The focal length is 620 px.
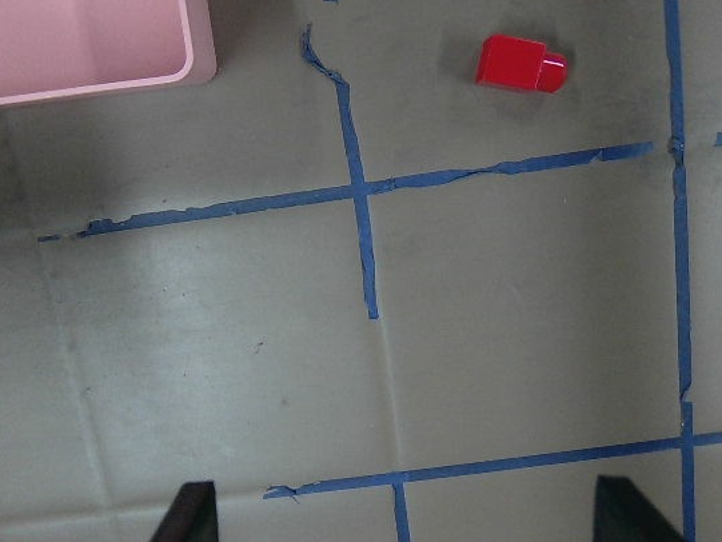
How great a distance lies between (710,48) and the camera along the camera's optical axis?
446 mm

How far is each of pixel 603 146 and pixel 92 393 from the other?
0.445m

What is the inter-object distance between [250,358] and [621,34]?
1.210 ft

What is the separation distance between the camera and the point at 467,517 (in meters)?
0.525

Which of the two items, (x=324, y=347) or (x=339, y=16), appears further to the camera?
(x=324, y=347)

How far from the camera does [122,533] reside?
533mm

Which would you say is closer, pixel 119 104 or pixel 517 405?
pixel 119 104

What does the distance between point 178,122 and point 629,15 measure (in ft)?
1.099

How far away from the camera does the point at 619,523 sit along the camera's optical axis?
131 mm

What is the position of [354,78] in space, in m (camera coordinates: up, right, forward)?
(0.141, -0.005, 0.452)

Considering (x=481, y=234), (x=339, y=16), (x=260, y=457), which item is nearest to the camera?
(x=339, y=16)

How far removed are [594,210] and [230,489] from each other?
37.1 cm

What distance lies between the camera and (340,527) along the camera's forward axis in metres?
0.529

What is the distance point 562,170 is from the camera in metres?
0.465

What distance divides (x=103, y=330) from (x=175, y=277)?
7.5 cm

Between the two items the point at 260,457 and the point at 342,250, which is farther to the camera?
the point at 260,457

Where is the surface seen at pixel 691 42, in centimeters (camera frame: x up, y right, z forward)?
(16.4, 23.7, 44.5)

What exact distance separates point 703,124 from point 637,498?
409 millimetres

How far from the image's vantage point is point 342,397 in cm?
50.4

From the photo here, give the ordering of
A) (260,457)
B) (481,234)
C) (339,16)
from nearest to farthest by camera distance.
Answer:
(339,16) < (481,234) < (260,457)

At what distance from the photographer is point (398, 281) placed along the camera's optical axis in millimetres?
484

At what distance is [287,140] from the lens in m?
0.462

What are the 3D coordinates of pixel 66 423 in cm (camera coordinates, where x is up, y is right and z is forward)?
(-12.7, -24.4, 51.2)
